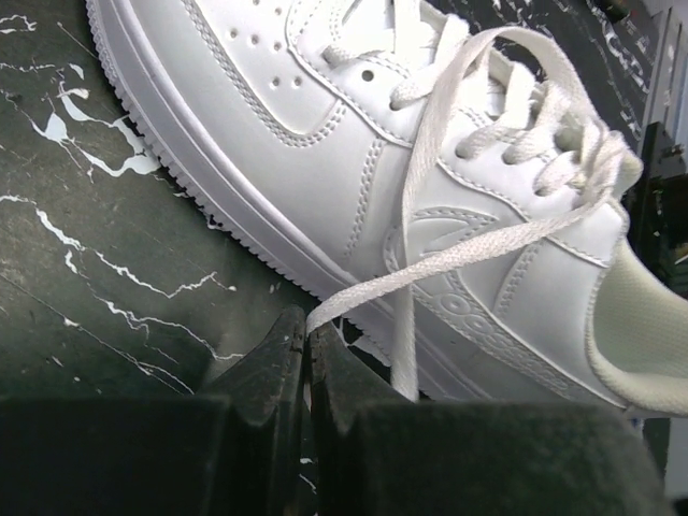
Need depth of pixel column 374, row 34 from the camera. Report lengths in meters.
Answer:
approx. 0.149 m
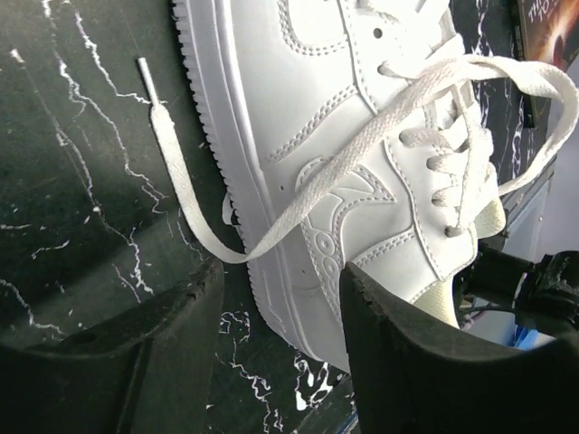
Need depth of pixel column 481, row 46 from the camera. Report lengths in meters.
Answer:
approx. 0.354 m
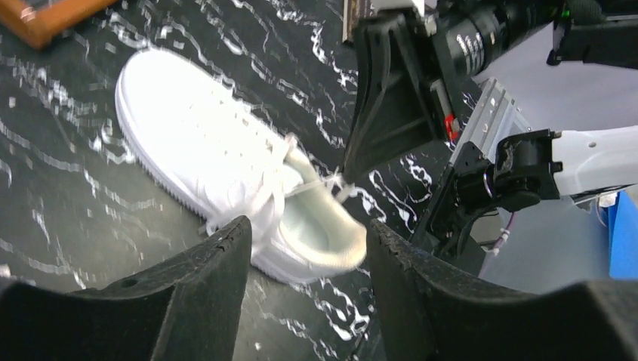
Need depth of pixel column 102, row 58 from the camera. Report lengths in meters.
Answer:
approx. 0.327 m
